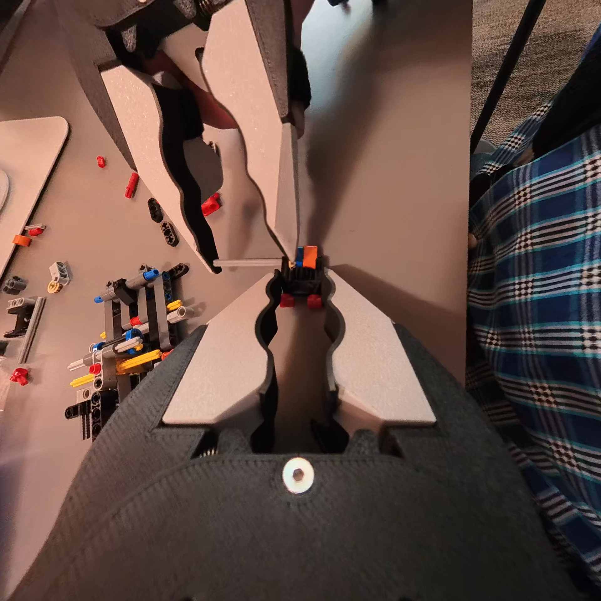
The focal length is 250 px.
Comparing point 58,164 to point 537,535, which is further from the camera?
point 58,164

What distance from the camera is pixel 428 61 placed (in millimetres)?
170

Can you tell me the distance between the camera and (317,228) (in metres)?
0.164

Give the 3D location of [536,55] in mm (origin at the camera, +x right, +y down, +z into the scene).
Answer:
(866, -899, 926)

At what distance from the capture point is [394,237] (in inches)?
5.86

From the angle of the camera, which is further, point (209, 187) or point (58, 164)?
point (58, 164)

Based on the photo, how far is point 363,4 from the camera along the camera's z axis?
19.9cm

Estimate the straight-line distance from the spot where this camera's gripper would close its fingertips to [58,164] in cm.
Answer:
30.5

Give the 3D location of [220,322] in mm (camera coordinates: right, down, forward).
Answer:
(-30, 8, 95)

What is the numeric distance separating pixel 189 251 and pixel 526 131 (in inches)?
9.40

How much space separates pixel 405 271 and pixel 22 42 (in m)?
0.623

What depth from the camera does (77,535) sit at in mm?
45

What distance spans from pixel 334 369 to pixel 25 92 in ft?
1.722

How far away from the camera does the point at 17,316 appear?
0.213 m

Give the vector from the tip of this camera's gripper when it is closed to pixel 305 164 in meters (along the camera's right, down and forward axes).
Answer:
(0.003, -0.081, 0.027)

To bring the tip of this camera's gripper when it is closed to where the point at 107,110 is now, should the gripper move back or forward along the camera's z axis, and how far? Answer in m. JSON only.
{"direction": "back", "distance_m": 0.032}

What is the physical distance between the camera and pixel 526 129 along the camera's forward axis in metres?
0.162

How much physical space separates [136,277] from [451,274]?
19.5 centimetres

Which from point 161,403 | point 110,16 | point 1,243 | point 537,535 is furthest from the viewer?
point 1,243

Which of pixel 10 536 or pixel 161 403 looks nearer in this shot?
pixel 161 403

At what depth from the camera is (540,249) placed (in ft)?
0.320

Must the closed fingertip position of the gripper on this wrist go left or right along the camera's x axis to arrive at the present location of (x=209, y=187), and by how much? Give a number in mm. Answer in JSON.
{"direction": "left", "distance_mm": 59}

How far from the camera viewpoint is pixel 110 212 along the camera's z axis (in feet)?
0.731

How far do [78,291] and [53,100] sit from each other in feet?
0.881

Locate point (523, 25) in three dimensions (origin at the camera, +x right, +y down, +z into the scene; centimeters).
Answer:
(46.1, -56.9, 52.1)

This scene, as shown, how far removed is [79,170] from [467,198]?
34.0cm

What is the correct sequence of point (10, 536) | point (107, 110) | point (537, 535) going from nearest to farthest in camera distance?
point (537, 535)
point (107, 110)
point (10, 536)
